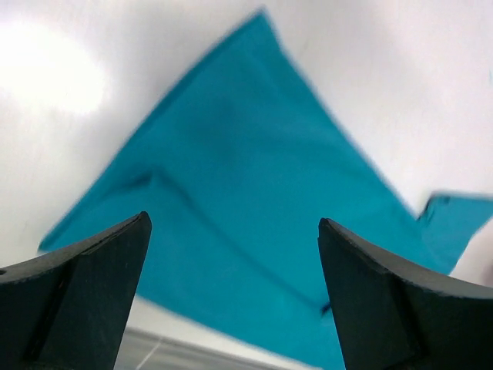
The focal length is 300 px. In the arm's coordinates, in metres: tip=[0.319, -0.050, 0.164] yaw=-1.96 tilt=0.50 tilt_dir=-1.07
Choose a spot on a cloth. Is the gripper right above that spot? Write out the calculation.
Cloth: at (236, 165)
Going straight down, the gripper lands at: (185, 129)
Error right in the picture ~ 0.049 m
Error up in the picture ~ -0.043 m
Picture right, in the arm's axes = (cos(yaw), sin(yaw)) = (cos(-1.96), sin(-1.96)) = (-0.379, -0.925)
Picture up, in the arm's axes = (-sin(yaw), cos(yaw)) = (0.925, -0.379)
Move = error right * picture right + error up * picture up = 0.049 * (-0.379, -0.925) + (-0.043) * (0.925, -0.379) = (-0.058, -0.029) m
New position = tip + move = (0.319, -0.050) + (-0.058, -0.029) = (0.261, -0.079) m
Length of the move = sqrt((-0.058)**2 + (-0.029)**2) = 0.065 m
Lined up (within 0.02 m)? 0.065 >= 0.02, so no
